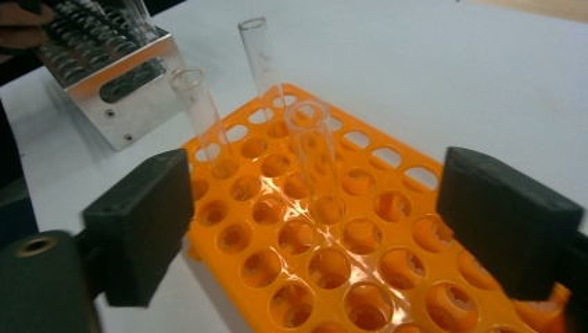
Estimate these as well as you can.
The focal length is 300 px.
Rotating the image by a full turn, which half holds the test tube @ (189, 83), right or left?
left

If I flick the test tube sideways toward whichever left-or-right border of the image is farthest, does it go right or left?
right

